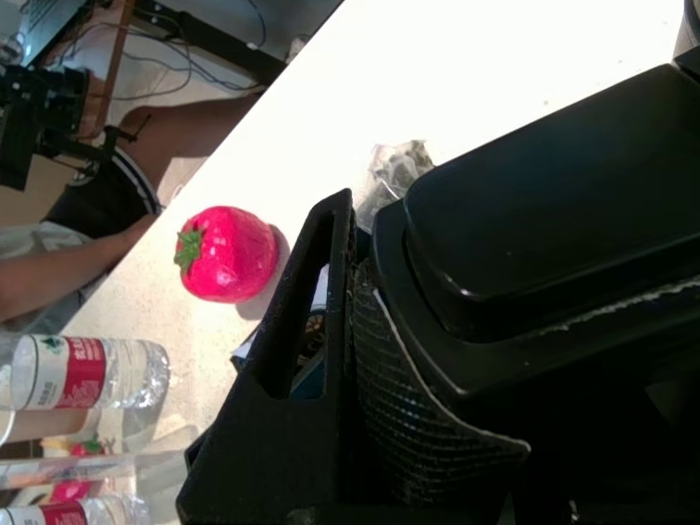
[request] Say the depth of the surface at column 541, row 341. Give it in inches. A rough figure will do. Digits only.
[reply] 3
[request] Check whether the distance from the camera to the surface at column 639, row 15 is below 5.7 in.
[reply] No
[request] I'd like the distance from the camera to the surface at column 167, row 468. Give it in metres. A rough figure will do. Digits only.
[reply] 0.55
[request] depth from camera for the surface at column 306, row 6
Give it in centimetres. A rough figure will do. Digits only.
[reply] 174
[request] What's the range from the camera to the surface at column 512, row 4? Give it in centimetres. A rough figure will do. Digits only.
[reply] 36
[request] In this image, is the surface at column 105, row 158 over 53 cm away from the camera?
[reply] Yes
